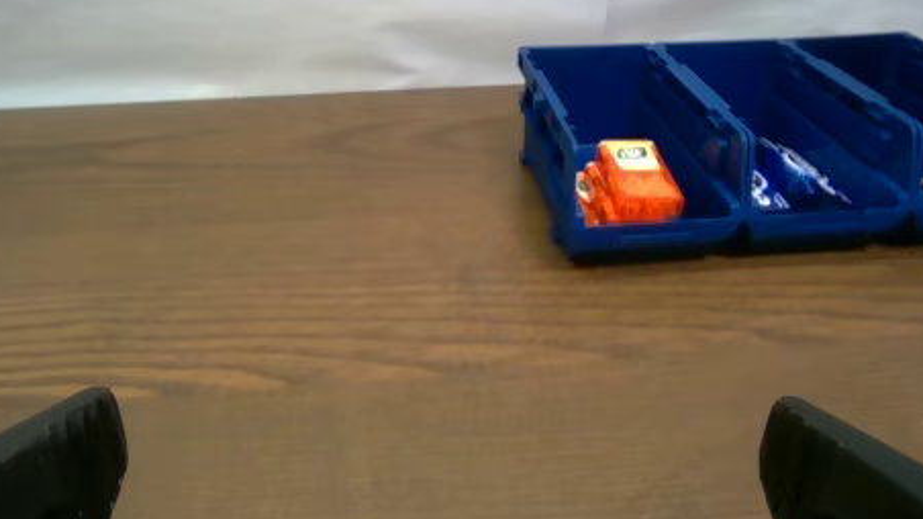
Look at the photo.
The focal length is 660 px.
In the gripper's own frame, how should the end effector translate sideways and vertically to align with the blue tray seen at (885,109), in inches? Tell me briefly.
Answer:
Move 9.6 inches to the right and 2.1 inches down.
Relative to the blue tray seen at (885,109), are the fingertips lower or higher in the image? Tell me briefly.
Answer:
The fingertips are lower in the image.
